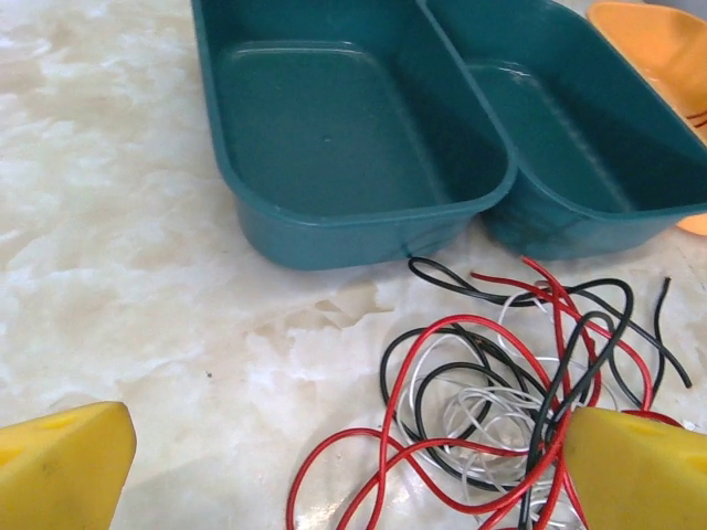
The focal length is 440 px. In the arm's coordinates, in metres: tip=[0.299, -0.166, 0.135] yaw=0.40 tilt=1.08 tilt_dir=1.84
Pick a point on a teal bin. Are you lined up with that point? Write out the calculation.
Teal bin: pixel (361, 149)
Where the gripper would land if lowered vertically: (285, 499)
Error right in the picture ≈ 0.034 m
Error up in the picture ≈ 0.225 m
Picture right, in the arm's axes = (cos(yaw), sin(yaw)) = (cos(0.40), sin(0.40)) = (0.921, 0.389)
Picture up, in the arm's axes = (-sin(yaw), cos(yaw)) = (-0.389, 0.921)
Move = error right × picture right + error up × picture up = 0.034 × (0.921, 0.389) + 0.225 × (-0.389, 0.921) = (-0.056, 0.220) m
Goal = tip + move = (0.299, -0.166) + (-0.056, 0.220) = (0.243, 0.054) m
Distance to move = √((-0.056)² + 0.220²) = 0.227 m
Lined up (within 0.02 m)? 0.227 ≥ 0.02, so no
